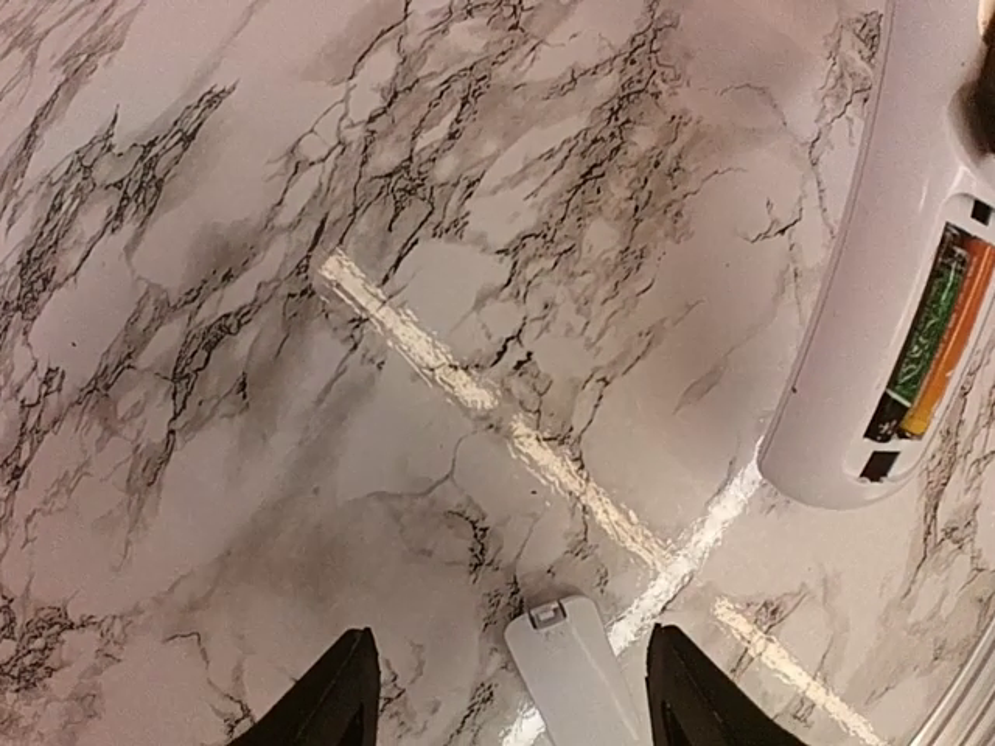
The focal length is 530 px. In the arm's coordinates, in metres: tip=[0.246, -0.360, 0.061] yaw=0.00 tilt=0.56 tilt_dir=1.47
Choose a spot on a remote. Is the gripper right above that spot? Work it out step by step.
Remote: pixel (894, 233)
Spot straight below the gripper: (501, 592)
Offset right in the picture ≈ 0.066 m
Offset up in the picture ≈ 0.074 m
Picture right, in the arm's axes = (cos(yaw), sin(yaw)) = (cos(0.00), sin(0.00)) = (1.000, 0.000)
Picture up, in the arm's axes = (-sin(yaw), cos(yaw)) = (0.000, 1.000)
Move = offset right × picture right + offset up × picture up = 0.066 × (1.000, 0.000) + 0.074 × (0.000, 1.000) = (0.066, 0.074) m
New position = tip + move = (0.246, -0.360) + (0.066, 0.074) = (0.312, -0.286) m
Distance to move = √(0.066² + 0.074²) = 0.099 m
Lined up (within 0.02 m)? 0.099 ≥ 0.02, so no
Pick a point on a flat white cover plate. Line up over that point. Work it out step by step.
Flat white cover plate: pixel (579, 683)
Spot straight below the gripper: (501, 592)
Offset right in the picture ≈ 0.023 m
Offset up in the picture ≈ -0.032 m
Picture right, in the arm's axes = (cos(yaw), sin(yaw)) = (cos(0.00), sin(0.00)) = (1.000, 0.000)
Picture up, in the arm's axes = (-sin(yaw), cos(yaw)) = (0.000, 1.000)
Move = offset right × picture right + offset up × picture up = 0.023 × (1.000, 0.000) + (-0.032) × (0.000, 1.000) = (0.023, -0.032) m
New position = tip + move = (0.246, -0.360) + (0.023, -0.032) = (0.269, -0.392) m
Distance to move = √(0.023² + (-0.032)²) = 0.039 m
Already lined up (within 0.02 m)? 0.039 ≥ 0.02, so no
